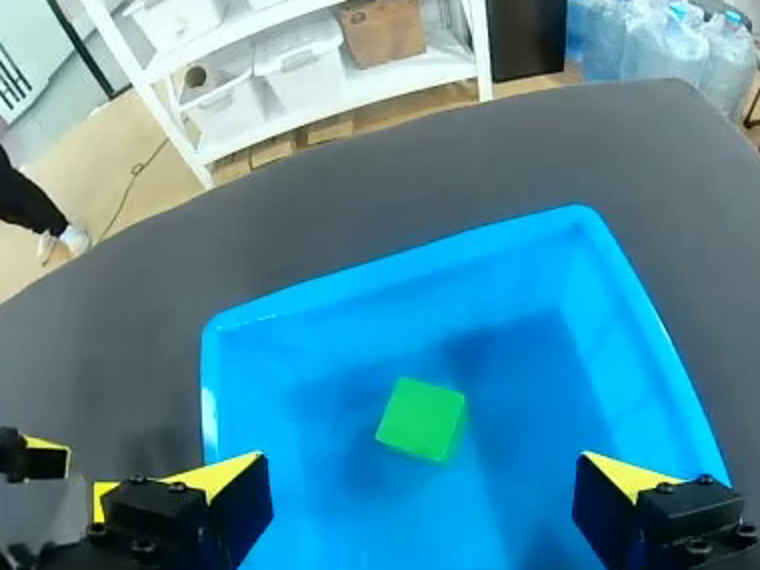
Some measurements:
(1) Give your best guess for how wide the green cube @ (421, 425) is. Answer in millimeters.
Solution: I'd estimate 31 mm.
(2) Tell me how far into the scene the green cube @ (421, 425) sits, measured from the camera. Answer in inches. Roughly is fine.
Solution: 7 in.
